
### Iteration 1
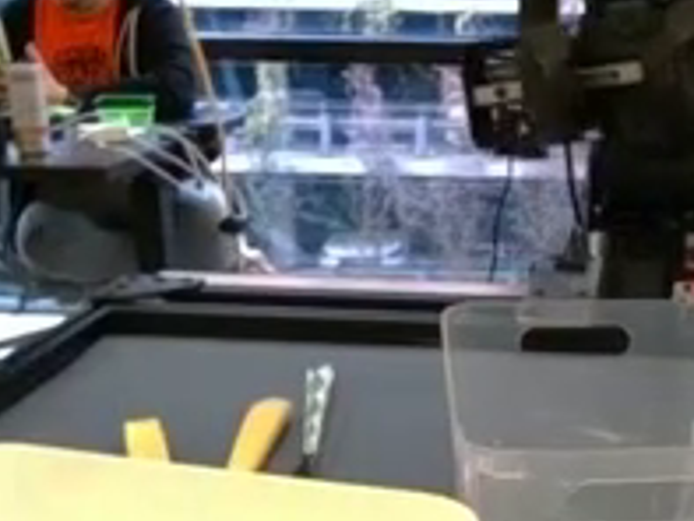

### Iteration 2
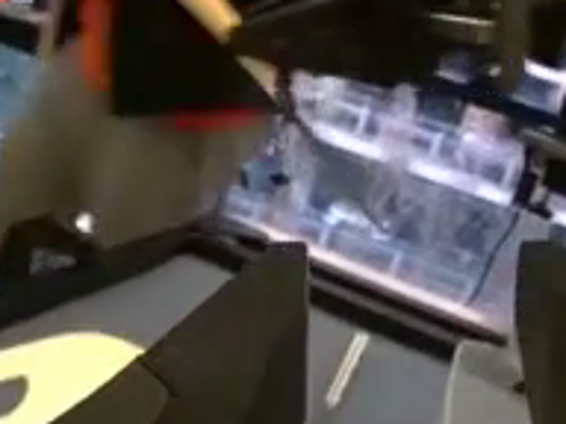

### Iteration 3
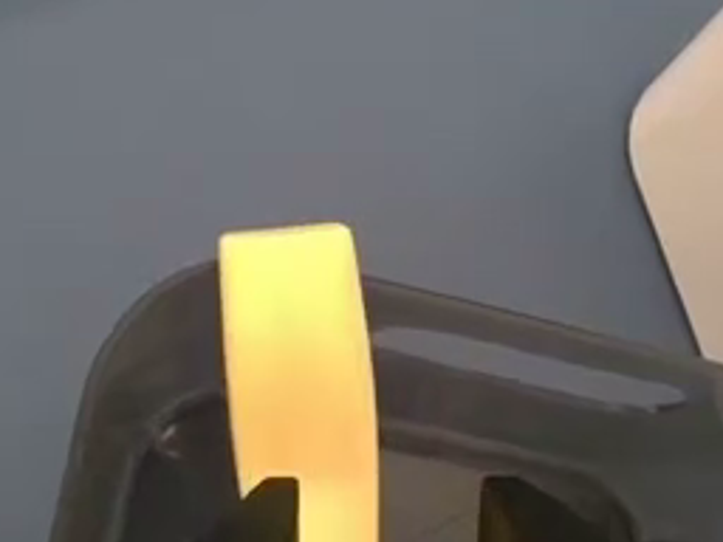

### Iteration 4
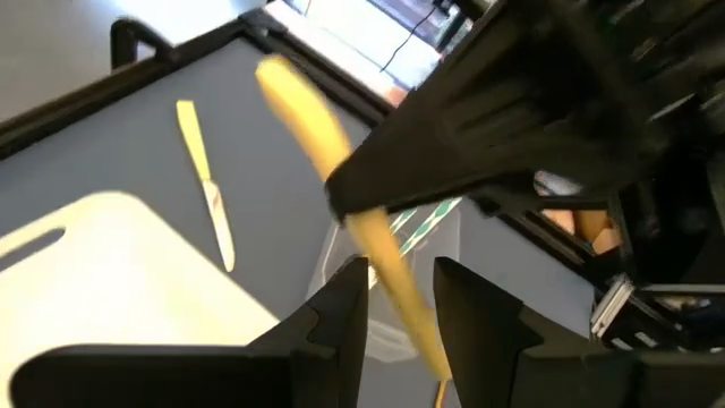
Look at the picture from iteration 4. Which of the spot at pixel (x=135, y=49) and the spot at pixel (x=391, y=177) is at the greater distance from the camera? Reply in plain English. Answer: For the spot at pixel (x=135, y=49) versus the spot at pixel (x=391, y=177), the deeper object is the spot at pixel (x=135, y=49).
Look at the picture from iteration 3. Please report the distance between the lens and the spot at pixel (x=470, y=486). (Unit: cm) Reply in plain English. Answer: In camera coordinates, the spot at pixel (x=470, y=486) has a depth of 20.9 centimetres.
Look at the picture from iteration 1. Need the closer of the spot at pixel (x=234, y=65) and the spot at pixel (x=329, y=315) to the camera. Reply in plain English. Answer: Between the spot at pixel (x=329, y=315) and the spot at pixel (x=234, y=65), the nearer to the camera turns out to be the spot at pixel (x=329, y=315).
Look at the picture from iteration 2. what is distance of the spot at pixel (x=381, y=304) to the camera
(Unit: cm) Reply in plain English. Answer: The spot at pixel (x=381, y=304) sits 83.1 centimetres from the camera.
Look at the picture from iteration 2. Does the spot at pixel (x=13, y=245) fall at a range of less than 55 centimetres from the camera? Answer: No.
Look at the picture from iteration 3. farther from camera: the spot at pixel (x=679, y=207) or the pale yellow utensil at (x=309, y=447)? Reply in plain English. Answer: Of the spot at pixel (x=679, y=207) and the pale yellow utensil at (x=309, y=447), the one with the larger depth is the spot at pixel (x=679, y=207).
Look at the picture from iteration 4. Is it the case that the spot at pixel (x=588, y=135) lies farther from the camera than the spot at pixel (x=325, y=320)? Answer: Yes.
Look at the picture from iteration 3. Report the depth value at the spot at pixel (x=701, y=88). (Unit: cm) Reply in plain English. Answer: The spot at pixel (x=701, y=88) appears at a camera distance of 20.8 centimetres.
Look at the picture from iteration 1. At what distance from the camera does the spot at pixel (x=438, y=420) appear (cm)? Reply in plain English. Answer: The spot at pixel (x=438, y=420) lies at roughly 63.4 centimetres from the camera.
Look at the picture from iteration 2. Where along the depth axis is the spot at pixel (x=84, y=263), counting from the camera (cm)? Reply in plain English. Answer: The spot at pixel (x=84, y=263) sits 69.8 centimetres from the camera.
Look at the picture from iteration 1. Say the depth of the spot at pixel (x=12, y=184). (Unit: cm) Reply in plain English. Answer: The scene depth at the spot at pixel (x=12, y=184) is 228.6 centimetres.
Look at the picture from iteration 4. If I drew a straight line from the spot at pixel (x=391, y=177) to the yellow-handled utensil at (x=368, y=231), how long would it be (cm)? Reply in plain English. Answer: The direct distance between the spot at pixel (x=391, y=177) and the yellow-handled utensil at (x=368, y=231) works out to 1.7 centimetres.
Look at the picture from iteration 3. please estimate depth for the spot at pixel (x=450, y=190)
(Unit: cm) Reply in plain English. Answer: Along the camera's viewing axis, the spot at pixel (x=450, y=190) is 22.8 centimetres out.
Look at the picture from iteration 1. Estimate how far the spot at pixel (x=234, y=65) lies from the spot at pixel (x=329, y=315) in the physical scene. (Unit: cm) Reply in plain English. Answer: The spot at pixel (x=329, y=315) and the spot at pixel (x=234, y=65) sit about 292.6 centimetres from each other.
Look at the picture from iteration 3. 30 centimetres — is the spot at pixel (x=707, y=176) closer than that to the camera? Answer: Yes.
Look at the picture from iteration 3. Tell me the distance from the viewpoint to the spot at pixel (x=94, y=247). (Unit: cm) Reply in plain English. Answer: The distance between the lens and the spot at pixel (x=94, y=247) is 20.3 centimetres.
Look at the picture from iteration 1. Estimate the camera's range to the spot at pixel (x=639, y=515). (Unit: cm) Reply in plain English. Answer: The spot at pixel (x=639, y=515) is at a depth of 39.7 centimetres.
